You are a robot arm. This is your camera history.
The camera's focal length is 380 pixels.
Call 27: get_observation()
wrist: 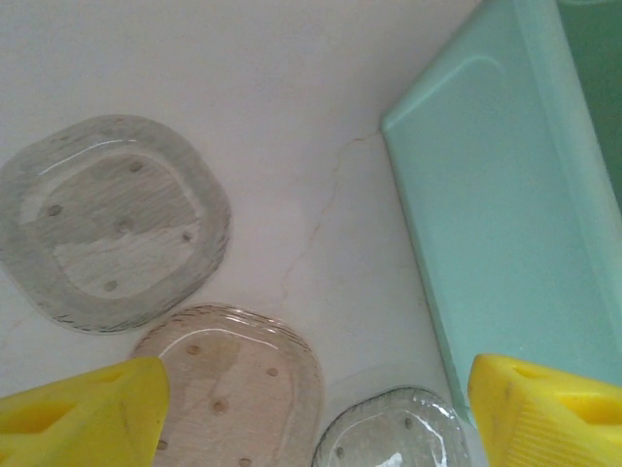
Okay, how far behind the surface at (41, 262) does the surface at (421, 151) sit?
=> ~6.1 cm
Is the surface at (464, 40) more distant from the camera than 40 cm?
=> nope
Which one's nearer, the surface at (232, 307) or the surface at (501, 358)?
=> the surface at (501, 358)
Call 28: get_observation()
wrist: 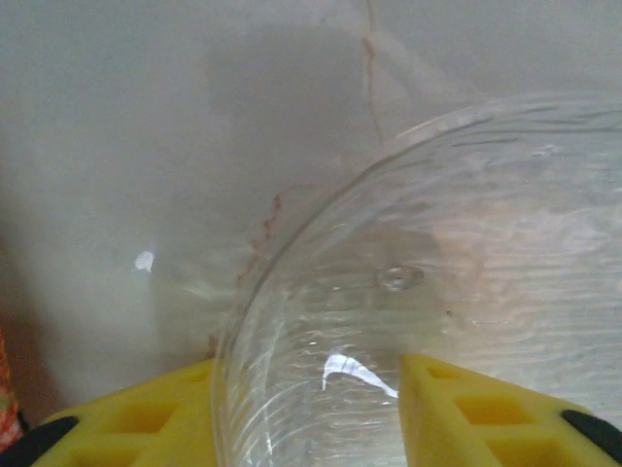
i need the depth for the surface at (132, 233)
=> ~7.2 cm
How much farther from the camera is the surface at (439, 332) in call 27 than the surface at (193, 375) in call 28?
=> 26.4 cm
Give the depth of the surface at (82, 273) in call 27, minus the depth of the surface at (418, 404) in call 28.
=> 19.5 cm
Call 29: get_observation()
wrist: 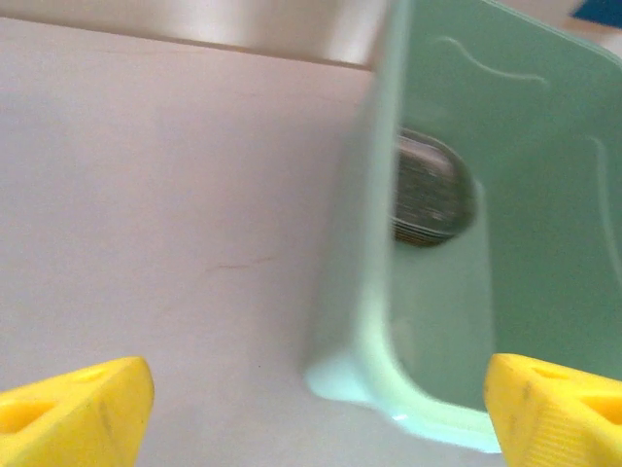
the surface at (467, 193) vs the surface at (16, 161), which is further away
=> the surface at (467, 193)
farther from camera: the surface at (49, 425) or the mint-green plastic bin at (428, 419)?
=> the mint-green plastic bin at (428, 419)
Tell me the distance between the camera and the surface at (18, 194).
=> ~33.0 cm
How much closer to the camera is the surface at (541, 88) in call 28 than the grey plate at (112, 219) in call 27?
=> 20.7 cm
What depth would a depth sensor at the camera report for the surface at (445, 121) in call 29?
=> ~44.2 cm
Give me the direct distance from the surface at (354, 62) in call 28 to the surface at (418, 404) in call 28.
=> ~6.4 cm
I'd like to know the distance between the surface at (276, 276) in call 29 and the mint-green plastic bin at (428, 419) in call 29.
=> ~22.9 cm
